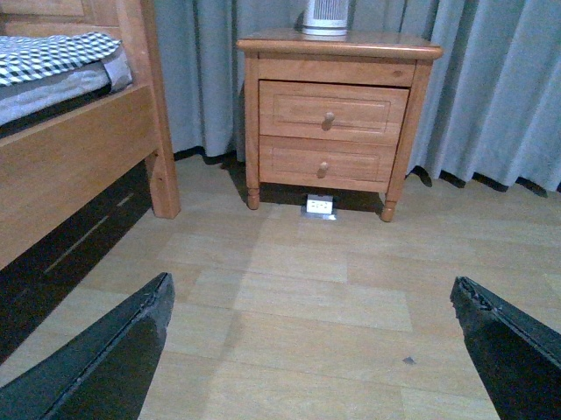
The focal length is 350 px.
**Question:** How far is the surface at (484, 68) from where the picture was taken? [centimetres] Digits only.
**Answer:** 105.0

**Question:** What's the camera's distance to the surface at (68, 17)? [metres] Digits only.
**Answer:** 0.762

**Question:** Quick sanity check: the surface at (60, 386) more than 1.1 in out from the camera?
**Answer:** Yep.

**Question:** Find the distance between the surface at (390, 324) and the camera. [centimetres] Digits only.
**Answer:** 72.6

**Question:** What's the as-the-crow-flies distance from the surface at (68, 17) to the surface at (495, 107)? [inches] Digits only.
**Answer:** 47.4

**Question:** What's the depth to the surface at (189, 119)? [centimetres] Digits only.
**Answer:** 127.8

